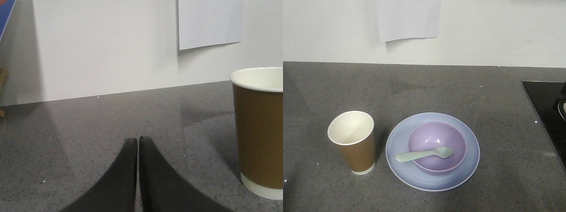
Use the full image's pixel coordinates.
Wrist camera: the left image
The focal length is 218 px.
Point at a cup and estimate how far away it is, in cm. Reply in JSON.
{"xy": [259, 132], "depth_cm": 21.7}
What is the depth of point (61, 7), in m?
0.612
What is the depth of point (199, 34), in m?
0.619
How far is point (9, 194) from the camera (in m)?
0.275
